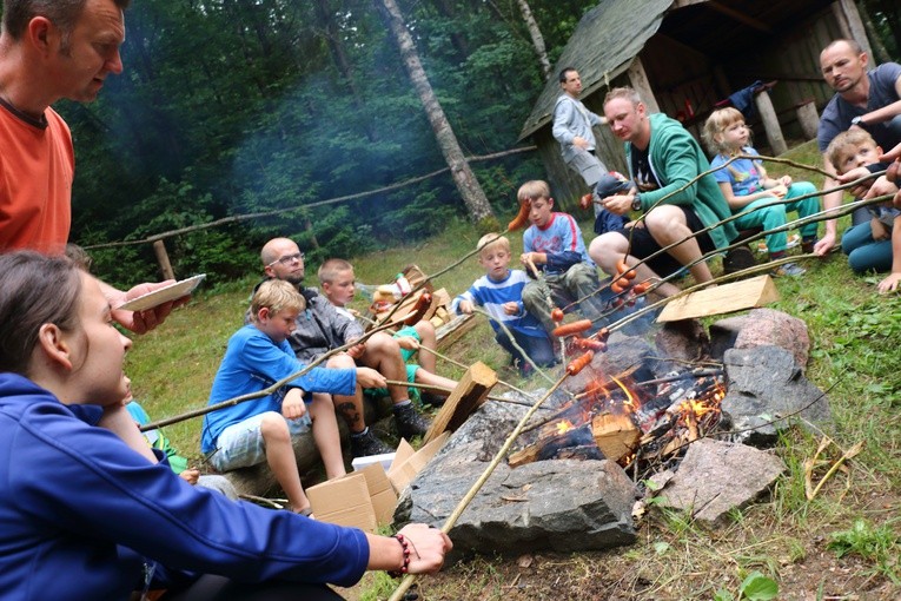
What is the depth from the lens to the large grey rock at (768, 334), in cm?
318.4
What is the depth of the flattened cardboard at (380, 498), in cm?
341.0
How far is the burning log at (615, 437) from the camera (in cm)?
284.6
